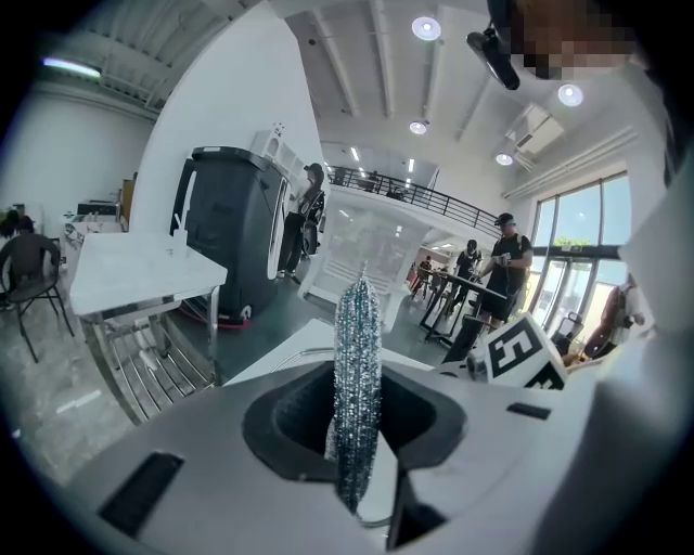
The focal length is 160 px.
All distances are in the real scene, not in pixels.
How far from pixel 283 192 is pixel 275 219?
208mm

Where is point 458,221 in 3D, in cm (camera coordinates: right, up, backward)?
(374.5, 190.4, -478.5)

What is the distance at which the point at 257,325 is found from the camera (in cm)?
106.2

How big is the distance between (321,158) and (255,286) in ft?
12.499

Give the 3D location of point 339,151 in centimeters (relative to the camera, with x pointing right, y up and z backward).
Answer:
(-34.6, 508.6, -557.4)

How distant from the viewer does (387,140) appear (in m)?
4.778

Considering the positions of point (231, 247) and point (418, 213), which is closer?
point (231, 247)

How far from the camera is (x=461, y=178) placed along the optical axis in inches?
175.78

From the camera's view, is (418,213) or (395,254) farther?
(418,213)

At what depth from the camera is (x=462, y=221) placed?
4735mm

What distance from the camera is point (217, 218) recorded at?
72.1cm

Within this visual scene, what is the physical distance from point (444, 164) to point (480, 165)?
1.305 metres

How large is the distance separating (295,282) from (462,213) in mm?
5752

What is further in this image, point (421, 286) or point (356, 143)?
point (356, 143)

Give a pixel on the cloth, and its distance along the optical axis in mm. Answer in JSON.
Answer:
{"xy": [359, 369], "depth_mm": 71}

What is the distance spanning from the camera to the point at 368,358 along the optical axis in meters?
0.072

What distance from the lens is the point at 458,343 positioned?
0.952 ft

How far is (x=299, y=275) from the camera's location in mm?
2317
